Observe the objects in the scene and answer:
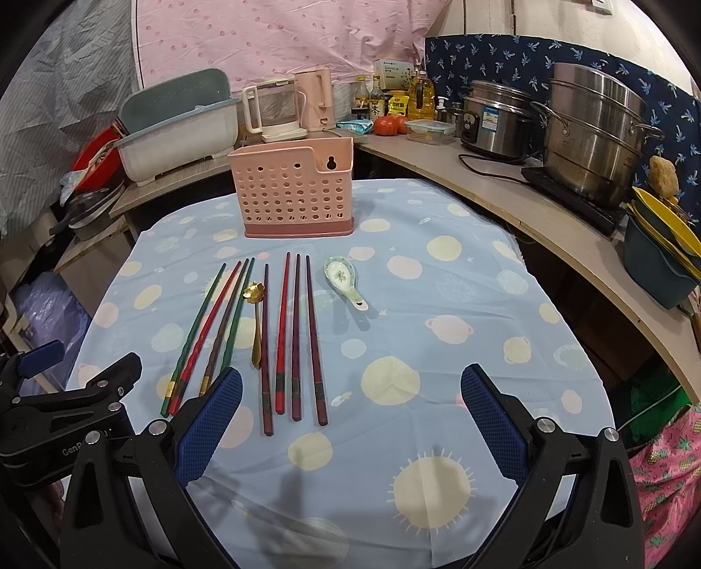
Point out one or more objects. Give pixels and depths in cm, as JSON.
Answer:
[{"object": "cloth", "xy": [460, 315], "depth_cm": 29.3}, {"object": "chopsticks", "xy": [295, 337], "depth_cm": 27.4}]

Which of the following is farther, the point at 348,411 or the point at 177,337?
the point at 177,337

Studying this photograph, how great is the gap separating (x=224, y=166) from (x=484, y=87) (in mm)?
803

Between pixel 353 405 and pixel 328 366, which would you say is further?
pixel 328 366

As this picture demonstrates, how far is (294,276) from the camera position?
34.8 centimetres

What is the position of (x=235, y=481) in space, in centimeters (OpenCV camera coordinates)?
(-9.4, 15.0, 16.5)

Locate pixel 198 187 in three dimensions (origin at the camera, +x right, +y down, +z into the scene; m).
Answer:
(-0.438, -0.305, 0.641)

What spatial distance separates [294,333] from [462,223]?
34.7 centimetres

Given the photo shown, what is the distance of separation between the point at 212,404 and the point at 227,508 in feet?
0.499

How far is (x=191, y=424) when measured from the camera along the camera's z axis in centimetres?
6.8

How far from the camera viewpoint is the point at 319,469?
0.584 ft

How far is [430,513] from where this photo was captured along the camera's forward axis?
0.147 m

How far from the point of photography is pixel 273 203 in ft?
1.273

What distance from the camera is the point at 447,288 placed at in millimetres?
327

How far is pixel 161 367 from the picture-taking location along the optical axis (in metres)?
0.242

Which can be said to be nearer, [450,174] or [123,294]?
[123,294]

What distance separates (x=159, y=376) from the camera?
233 millimetres

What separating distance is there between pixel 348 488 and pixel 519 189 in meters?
0.673
